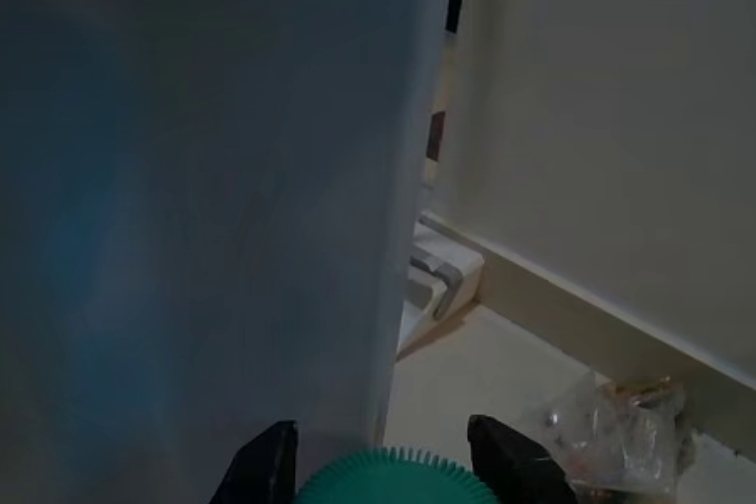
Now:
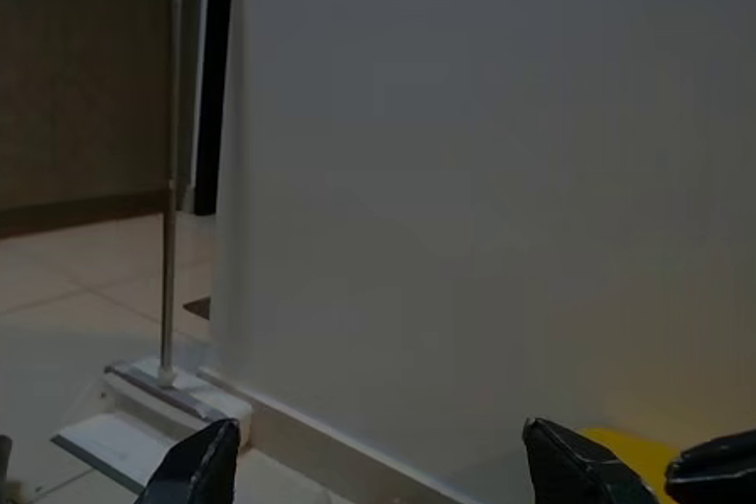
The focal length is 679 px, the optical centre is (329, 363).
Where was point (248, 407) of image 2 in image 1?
[479, 258]
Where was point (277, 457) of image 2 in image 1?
[508, 316]
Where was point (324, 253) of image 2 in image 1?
[602, 70]
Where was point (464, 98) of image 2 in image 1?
out of view
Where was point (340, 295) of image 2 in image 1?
[616, 126]
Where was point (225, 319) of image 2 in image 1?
[457, 156]
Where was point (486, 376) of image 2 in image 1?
out of view
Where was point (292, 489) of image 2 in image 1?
[531, 356]
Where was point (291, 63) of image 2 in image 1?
out of view
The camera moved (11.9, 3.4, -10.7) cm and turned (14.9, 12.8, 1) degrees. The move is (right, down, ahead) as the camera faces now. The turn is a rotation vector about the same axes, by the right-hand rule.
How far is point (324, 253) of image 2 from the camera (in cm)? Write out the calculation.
Same point in image 1: (602, 70)
Lens distortion: small
With the camera's turn undone = (602, 70) rotated by (-14.9, -12.8, -1) degrees = (422, 270)
Disparity in x = 422 - 324 = 98 px
Pixels from centre = 422 - 329 = 93 px
Depth = (focal length * move right - pixels from centre * move ahead) / disparity = (679 * 11.9 - 93 * (-10.7)) / 98 = (8080.1 - (-995.1)) / 98 = 9075.2 / 98 = 92.6 cm
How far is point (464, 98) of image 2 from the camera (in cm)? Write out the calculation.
Same point in image 1: out of view, so can't triangulate
Depth ~ 76.6 cm
